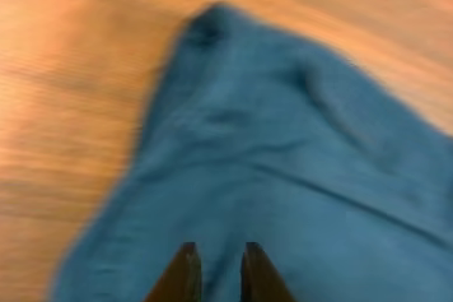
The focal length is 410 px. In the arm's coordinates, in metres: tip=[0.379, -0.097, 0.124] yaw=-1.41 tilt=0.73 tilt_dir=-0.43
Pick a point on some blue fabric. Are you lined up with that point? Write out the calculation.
Blue fabric: pixel (406, 222)
Going straight down, the gripper lands at: (105, 207)
Error right in the picture: about 0.219 m
Error up in the picture: about -0.016 m
Picture right, in the arm's axes = (cos(yaw), sin(yaw)) = (cos(-1.41), sin(-1.41)) = (0.160, -0.987)
Picture up, in the arm's axes = (-sin(yaw), cos(yaw)) = (0.987, 0.160)
Move = error right * picture right + error up * picture up = 0.219 * (0.160, -0.987) + (-0.016) * (0.987, 0.160) = (0.019, -0.219) m
Goal = tip + move = (0.379, -0.097) + (0.019, -0.219) = (0.398, -0.316) m
Distance to move = sqrt(0.019^2 + (-0.219)^2) = 0.220 m
Lined up (within 0.02 m)? 0.220 >= 0.02, so no
